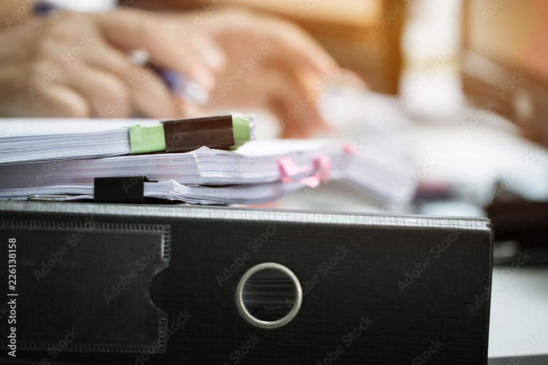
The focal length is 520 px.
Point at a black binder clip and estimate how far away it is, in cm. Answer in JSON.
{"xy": [119, 189], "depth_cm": 24.6}
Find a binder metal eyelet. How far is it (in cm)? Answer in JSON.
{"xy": [267, 323], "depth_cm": 23.0}
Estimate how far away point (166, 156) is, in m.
0.250
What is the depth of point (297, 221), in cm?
23.2
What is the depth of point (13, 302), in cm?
22.7
